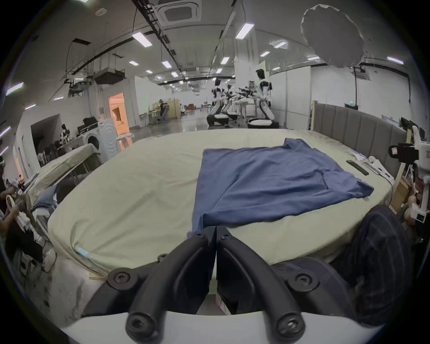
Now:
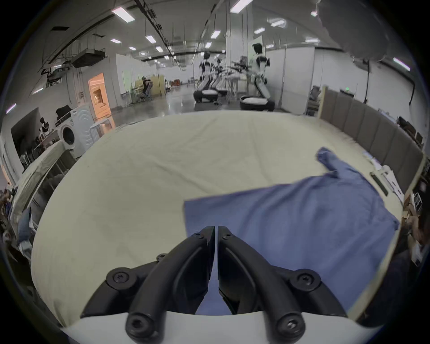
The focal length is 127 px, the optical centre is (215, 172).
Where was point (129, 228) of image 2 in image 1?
[167, 174]
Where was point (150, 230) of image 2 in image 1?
[180, 173]
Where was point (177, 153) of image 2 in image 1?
[196, 149]
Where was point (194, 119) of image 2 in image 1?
[207, 133]
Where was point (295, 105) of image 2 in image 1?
[298, 124]
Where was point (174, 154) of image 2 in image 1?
[194, 149]
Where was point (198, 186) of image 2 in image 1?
[208, 159]
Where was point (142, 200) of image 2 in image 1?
[176, 165]
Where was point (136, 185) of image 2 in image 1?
[171, 160]
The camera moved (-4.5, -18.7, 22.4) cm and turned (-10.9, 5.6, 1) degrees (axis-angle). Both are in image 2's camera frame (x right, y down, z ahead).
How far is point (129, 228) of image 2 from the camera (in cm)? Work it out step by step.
In image 1: (167, 174)
Lens distortion: too large to triangulate
Estimated depth ~ 20.5 cm
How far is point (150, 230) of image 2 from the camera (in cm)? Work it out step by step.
In image 1: (180, 173)
Lens distortion: too large to triangulate
Estimated depth ~ 20.8 cm
